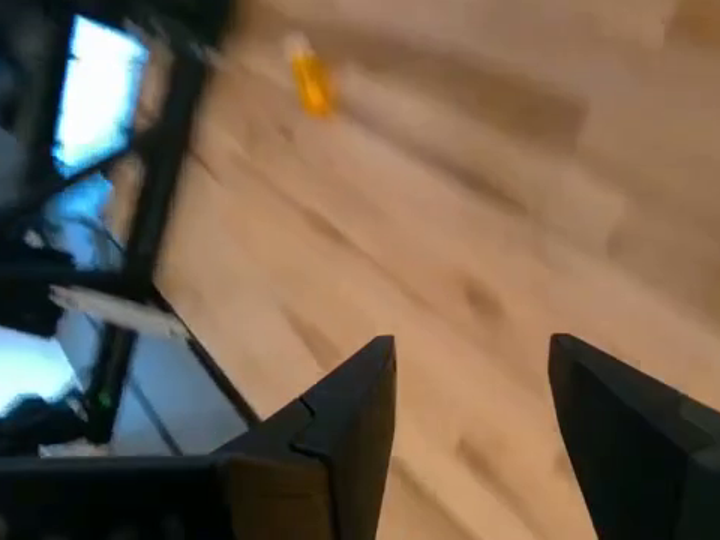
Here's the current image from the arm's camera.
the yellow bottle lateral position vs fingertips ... left by 12.2cm
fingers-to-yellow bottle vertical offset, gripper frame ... up by 6.2cm
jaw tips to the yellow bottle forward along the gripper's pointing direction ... 38.3cm
